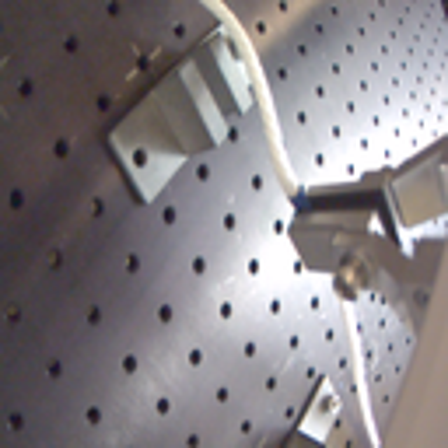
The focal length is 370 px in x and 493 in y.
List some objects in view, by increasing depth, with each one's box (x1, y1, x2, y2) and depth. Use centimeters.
1. silver metal bracket: [108, 28, 252, 203], 14.5 cm
2. silver metal bracket: [284, 378, 343, 448], 22.0 cm

